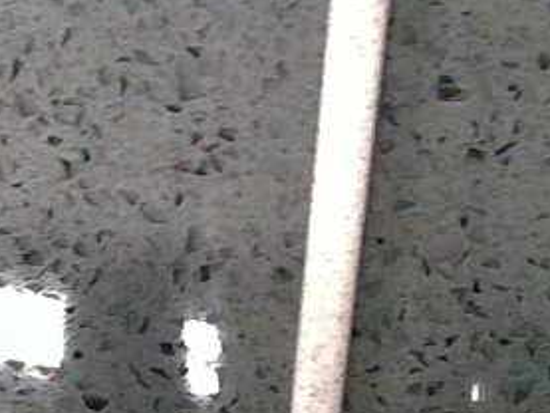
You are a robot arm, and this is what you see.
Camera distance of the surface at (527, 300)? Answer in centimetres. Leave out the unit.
10
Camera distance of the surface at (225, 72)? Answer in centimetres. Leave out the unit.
9
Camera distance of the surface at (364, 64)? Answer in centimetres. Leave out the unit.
9
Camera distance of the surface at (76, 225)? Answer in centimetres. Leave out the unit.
10
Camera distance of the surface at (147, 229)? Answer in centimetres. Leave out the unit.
10
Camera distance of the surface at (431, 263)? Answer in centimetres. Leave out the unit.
10
